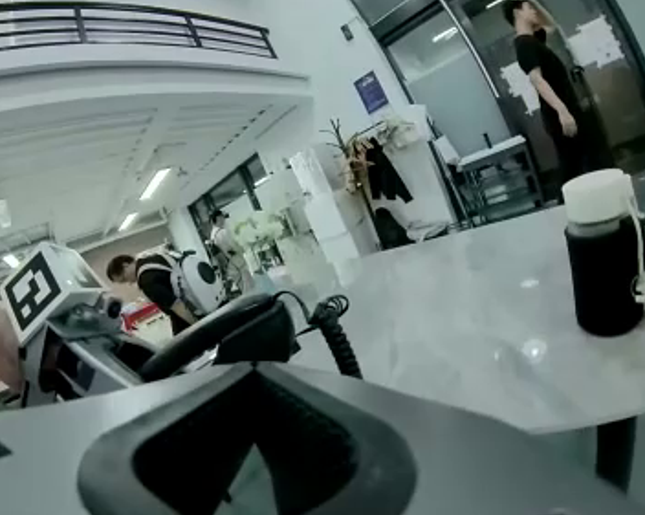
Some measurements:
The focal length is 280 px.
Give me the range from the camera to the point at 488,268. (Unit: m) 0.51m
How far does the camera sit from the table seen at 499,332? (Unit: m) 0.33m
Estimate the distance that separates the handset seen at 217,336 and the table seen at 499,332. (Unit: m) 0.33m
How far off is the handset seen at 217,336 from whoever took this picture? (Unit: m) 0.18m
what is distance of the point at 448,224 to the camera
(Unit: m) 3.04m
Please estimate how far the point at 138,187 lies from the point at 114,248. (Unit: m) 1.06m
